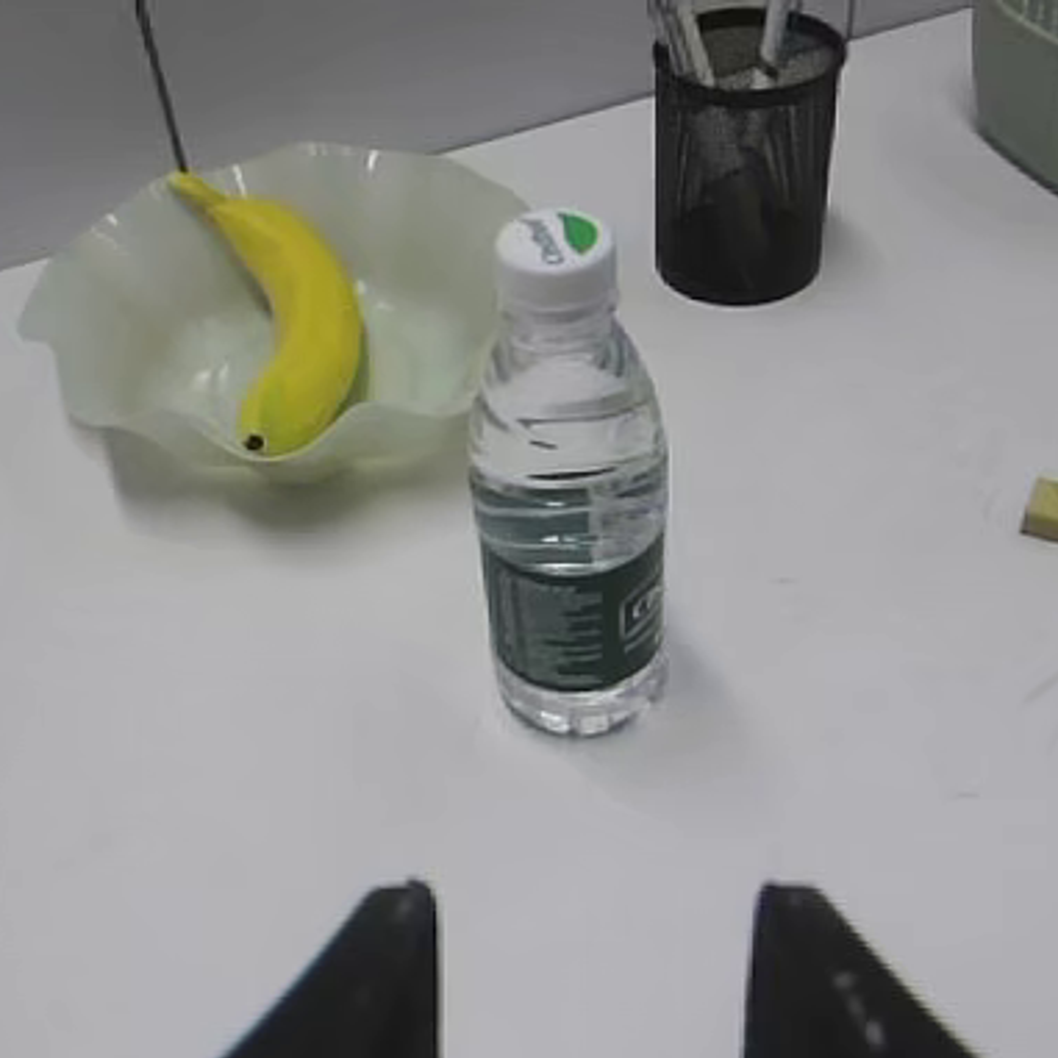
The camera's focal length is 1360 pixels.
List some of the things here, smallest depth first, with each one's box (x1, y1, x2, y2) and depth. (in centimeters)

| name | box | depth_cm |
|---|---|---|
| clear plastic water bottle | [472, 211, 666, 736] | 36.9 |
| yellow banana | [169, 172, 364, 455] | 52.5 |
| black mesh pen holder | [653, 8, 847, 305] | 57.6 |
| white bowl | [19, 144, 525, 480] | 60.1 |

